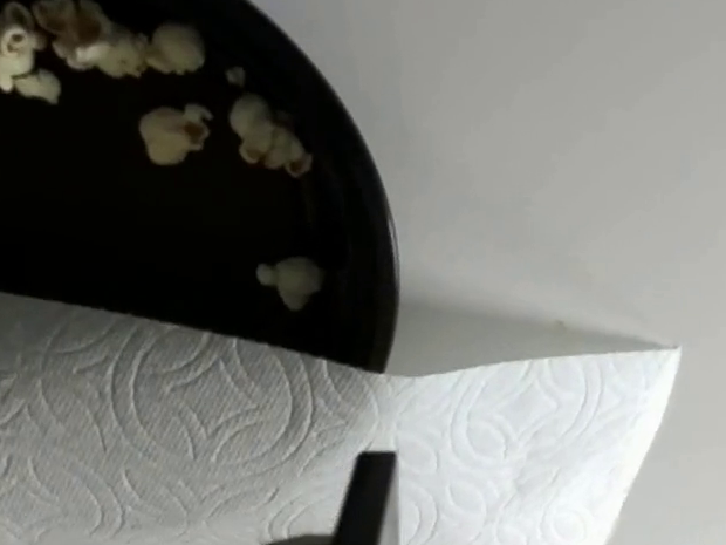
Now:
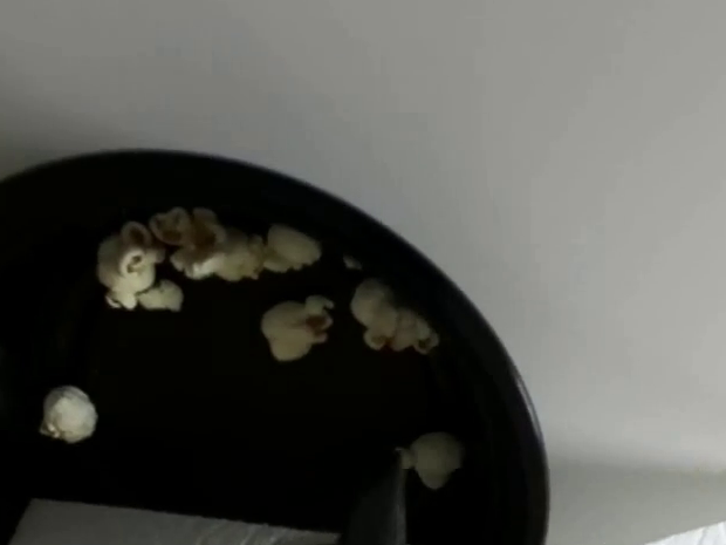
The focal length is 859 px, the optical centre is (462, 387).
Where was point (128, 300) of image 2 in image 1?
[4, 82]
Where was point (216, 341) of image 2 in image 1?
[90, 139]
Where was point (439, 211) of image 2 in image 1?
[321, 37]
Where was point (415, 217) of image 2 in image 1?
[297, 39]
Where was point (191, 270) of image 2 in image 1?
[73, 56]
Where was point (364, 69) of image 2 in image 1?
out of view
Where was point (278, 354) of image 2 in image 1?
[153, 157]
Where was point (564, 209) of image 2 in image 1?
[436, 51]
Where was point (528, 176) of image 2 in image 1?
[406, 14]
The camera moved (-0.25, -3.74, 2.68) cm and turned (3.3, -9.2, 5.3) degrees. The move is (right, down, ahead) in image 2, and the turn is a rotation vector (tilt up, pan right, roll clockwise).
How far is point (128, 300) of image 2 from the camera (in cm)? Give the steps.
Same point in image 1: (4, 82)
Lens distortion: small
Without the rotation = (4, 82) rotated by (-3.3, 9.2, -5.3) degrees = (153, 189)
Disparity in y = 189 − 300 = -111 px
Pixels from centre = 189 − 387 = -198 px
Depth = (focal length × move down − pixels from centre × move ahead) ÷ disparity = (859 × (-3.74) − (-198) × 2.68) ÷ (-111) = (-3212.66 − (-530.64)) ÷ (-111) = -2682.02 ÷ (-111) = 24.2 cm
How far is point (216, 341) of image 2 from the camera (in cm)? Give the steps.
Same point in image 1: (90, 139)
Lens distortion: small
Without the rotation = (90, 139) rotated by (-3.3, 9.2, -5.3) degrees = (231, 230)
Disparity in y = 230 − 341 = -111 px
Pixels from centre = 230 − 387 = -157 px
Depth = (focal length × move down − pixels from centre × move ahead) ÷ disparity = (859 × (-3.74) − (-157) × 2.68) ÷ (-111) = (-3212.66 − (-420.76)) ÷ (-111) = -2791.9 ÷ (-111) = 25.2 cm
